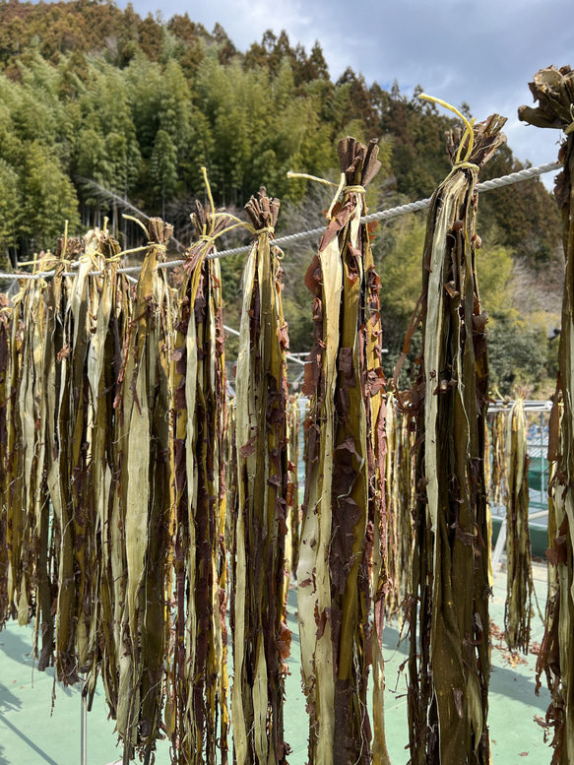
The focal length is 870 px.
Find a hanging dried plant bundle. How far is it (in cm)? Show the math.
Position in the image: (201, 509)
Edge pixels: (197, 761), (201, 206)
Size in the image = √((201 - 197)² + (761 - 206)²) = 555 px
Real size ≈ 95.0 cm
Distance = focal length × real size / size in the image = 870 × 95.0 / 555 = 148.9 cm
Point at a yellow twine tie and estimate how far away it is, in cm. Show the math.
Position in the image: (467, 131)
Edge pixels: (424, 93), (477, 169)
Size in the image = √((477 - 424)² + (169 - 93)²) = 93 px
Real size ≈ 12.6 cm
Distance = focal length × real size / size in the image = 870 × 12.6 / 93 = 117.9 cm
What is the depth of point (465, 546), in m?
1.162
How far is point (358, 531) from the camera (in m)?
1.228
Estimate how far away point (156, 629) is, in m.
1.597
